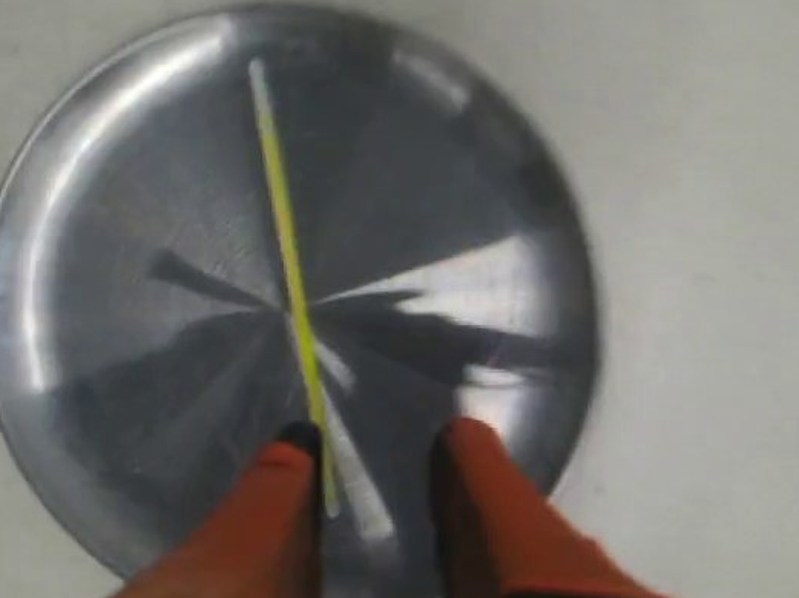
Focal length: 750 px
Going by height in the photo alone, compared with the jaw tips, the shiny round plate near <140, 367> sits higher.
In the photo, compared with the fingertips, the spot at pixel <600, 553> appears lower.
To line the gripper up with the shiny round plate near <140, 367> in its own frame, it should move 101 mm left and 76 mm down.
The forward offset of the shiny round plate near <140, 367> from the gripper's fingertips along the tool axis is 189 mm.
